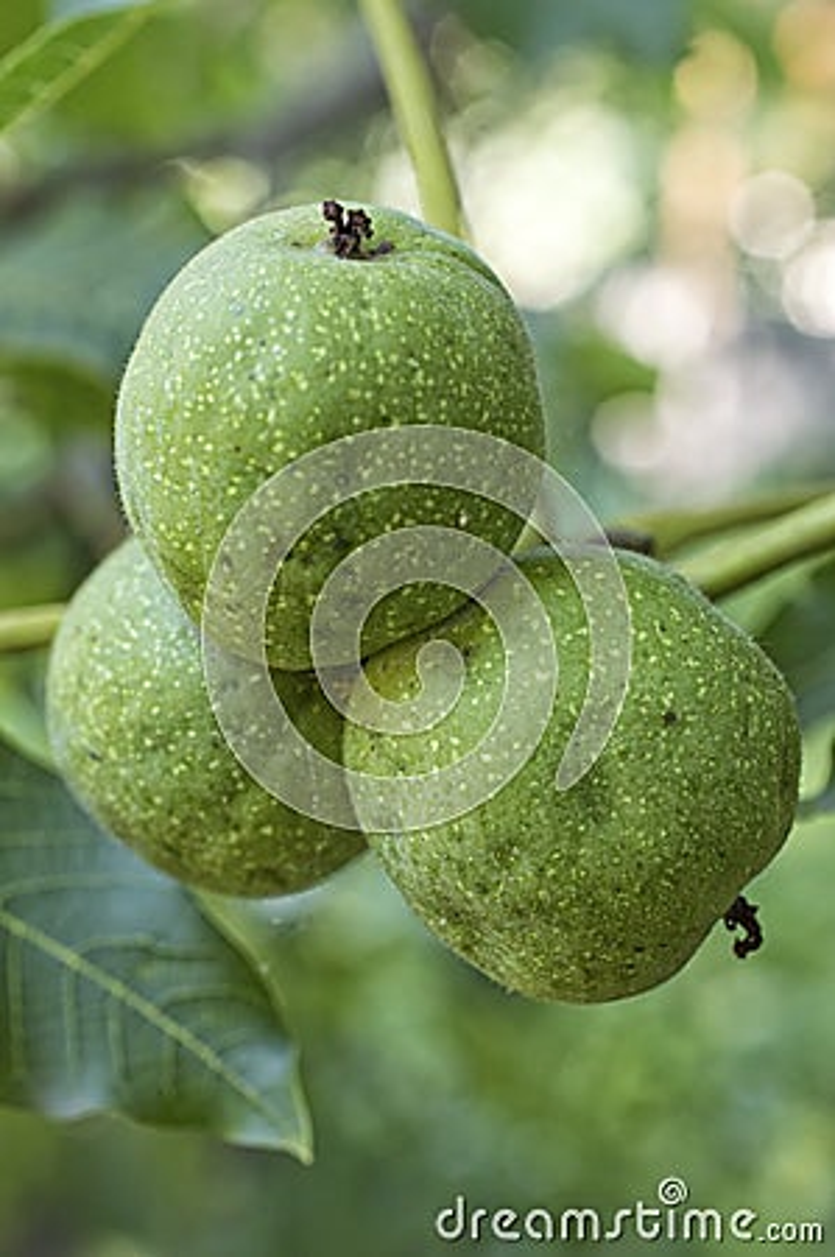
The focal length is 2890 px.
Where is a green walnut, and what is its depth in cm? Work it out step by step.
Location: (314, 386)
Edges: (163, 571), (464, 247)
Span in the image = √((464 − 163)² + (571 − 247)²) = 442 px
Actual span ≈ 4.6 cm
Depth = focal length × actual span ÷ span in the image = 2890 × 4.6 ÷ 442 = 30.1 cm
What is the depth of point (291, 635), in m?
0.310
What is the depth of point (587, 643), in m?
0.305
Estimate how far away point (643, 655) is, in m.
0.305
